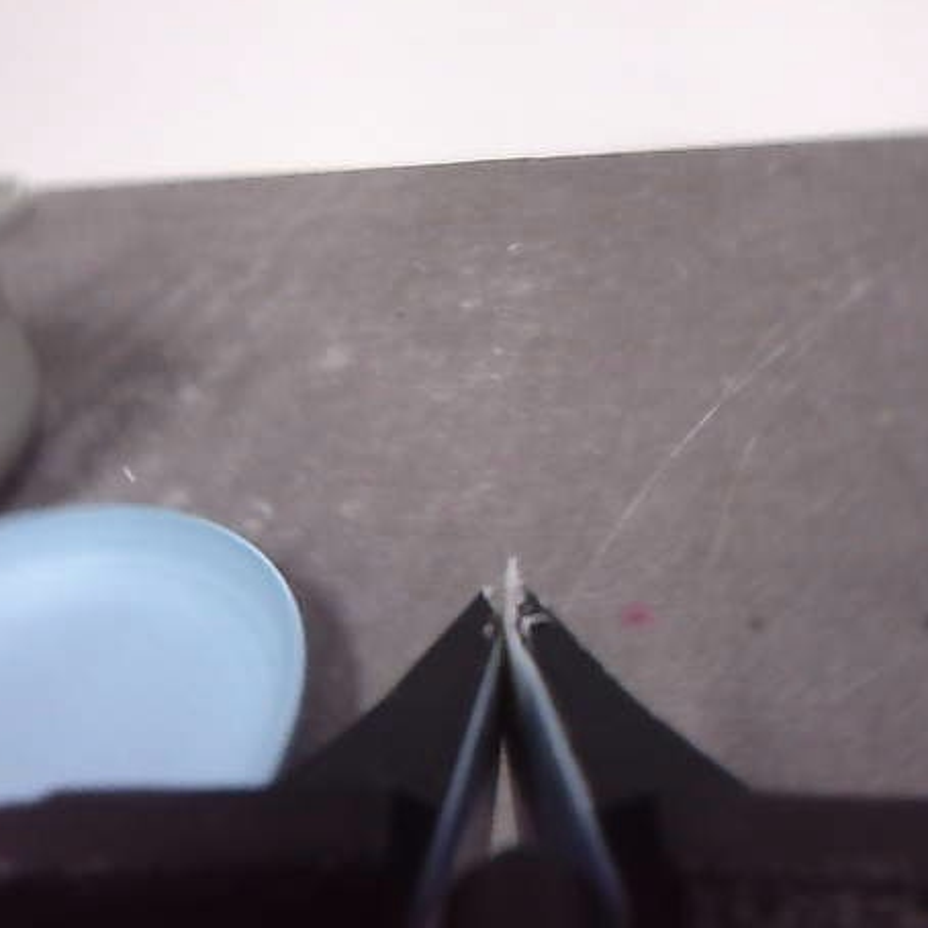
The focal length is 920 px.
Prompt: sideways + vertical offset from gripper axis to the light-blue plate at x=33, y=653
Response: left by 15.7cm / down by 10.7cm

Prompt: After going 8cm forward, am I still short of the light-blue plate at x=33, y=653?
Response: yes

